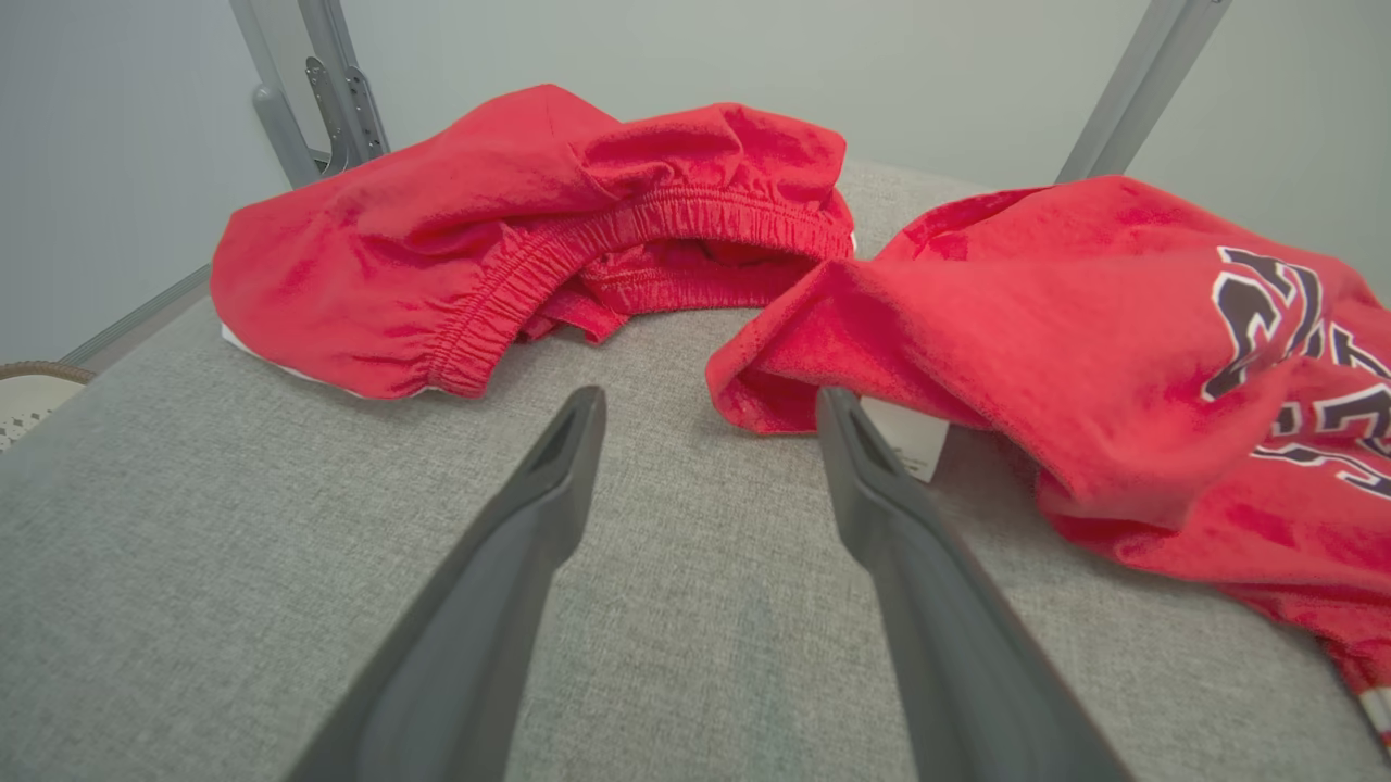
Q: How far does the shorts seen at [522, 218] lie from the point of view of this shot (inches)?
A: 7.3 in
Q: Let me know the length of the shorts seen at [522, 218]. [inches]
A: 9.7 in
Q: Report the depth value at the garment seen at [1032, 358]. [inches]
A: 5.4 in
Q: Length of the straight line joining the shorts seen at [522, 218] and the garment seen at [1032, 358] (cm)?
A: 16.4 cm
